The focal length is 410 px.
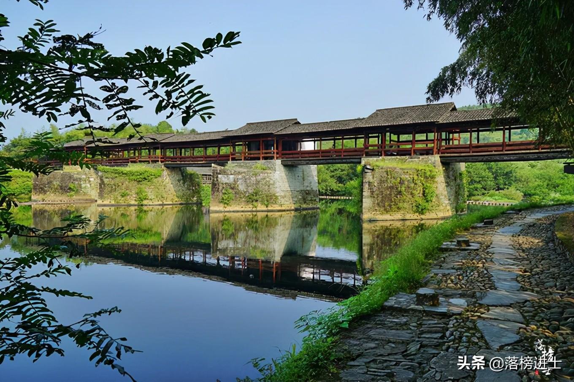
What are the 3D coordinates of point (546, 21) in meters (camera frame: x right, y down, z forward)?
(1.74, -1.13, 2.76)

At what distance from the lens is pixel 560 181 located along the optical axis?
105ft

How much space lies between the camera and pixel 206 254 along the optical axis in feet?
43.9

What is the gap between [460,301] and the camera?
4.68 meters

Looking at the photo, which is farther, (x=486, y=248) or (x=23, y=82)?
(x=486, y=248)

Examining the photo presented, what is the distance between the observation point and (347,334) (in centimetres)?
408

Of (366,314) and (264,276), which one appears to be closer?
(366,314)

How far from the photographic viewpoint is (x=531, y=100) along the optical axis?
5551mm

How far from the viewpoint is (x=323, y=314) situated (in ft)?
19.1

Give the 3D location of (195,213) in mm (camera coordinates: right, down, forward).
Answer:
(-6078, 1523, 27375)

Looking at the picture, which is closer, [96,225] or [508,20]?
[96,225]

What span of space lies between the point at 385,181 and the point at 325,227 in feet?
12.6

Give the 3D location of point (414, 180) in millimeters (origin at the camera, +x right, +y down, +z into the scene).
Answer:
(6175, -502, 20062)

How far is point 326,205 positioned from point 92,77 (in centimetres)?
3383

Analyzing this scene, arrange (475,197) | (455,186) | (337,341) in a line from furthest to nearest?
1. (475,197)
2. (455,186)
3. (337,341)

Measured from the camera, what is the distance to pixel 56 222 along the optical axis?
19078 mm

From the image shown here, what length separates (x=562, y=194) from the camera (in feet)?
96.7

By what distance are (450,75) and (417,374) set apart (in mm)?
14068

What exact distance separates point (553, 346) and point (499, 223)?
31.7 feet

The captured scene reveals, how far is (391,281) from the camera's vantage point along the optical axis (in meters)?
5.48

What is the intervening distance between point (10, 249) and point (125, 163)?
26.2 meters

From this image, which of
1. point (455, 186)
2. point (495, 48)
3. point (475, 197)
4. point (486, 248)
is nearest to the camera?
point (495, 48)

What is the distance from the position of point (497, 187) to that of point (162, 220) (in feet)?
95.6
